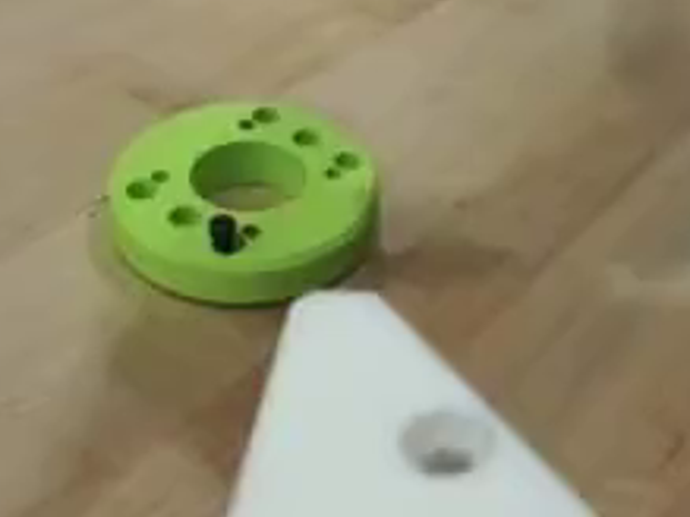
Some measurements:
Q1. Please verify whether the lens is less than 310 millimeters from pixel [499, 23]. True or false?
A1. false

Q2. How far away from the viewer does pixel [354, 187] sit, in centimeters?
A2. Along the camera's viewing axis, pixel [354, 187] is 40.3 centimeters out.

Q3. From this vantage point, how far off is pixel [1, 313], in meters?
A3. The estimated depth of pixel [1, 313] from the camera is 0.387 meters.

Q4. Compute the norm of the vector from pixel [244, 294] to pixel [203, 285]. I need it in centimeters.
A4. The direct distance between pixel [244, 294] and pixel [203, 285] works out to 1.3 centimeters.

